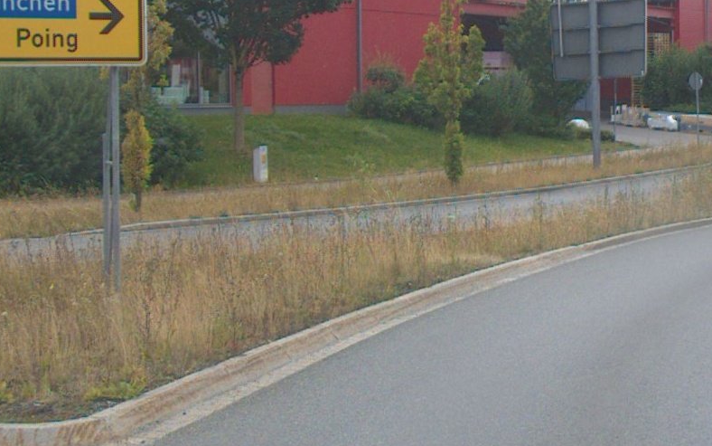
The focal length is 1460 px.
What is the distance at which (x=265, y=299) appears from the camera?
11709 millimetres

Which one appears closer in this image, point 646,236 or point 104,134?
point 646,236

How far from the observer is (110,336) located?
9.87 meters

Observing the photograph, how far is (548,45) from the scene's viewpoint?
54.9 meters

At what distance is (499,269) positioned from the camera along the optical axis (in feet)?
55.0

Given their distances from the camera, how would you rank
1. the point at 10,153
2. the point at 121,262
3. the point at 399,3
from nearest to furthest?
the point at 121,262, the point at 10,153, the point at 399,3

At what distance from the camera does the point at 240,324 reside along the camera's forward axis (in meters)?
10.7

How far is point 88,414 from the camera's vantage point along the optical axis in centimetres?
795

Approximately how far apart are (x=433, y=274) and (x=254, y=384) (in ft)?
20.9

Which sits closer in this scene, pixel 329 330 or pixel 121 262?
pixel 329 330

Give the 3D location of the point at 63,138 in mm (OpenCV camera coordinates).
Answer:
(-6194, -1734, 31947)

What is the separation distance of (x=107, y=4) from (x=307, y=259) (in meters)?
5.04

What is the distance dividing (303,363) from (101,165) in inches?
909

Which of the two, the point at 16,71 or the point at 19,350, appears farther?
the point at 16,71

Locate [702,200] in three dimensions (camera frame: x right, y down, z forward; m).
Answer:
(6.82, -0.41, 28.27)

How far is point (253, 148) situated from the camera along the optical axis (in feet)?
139

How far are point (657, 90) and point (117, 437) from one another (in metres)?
67.2

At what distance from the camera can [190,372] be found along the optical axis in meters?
9.23

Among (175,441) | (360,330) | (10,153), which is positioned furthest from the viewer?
(10,153)

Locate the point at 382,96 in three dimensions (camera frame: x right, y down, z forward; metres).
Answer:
(0.95, -4.25, 51.64)

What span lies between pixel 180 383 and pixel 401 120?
4308cm

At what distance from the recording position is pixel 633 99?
75839 mm

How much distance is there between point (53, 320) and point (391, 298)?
4912 millimetres
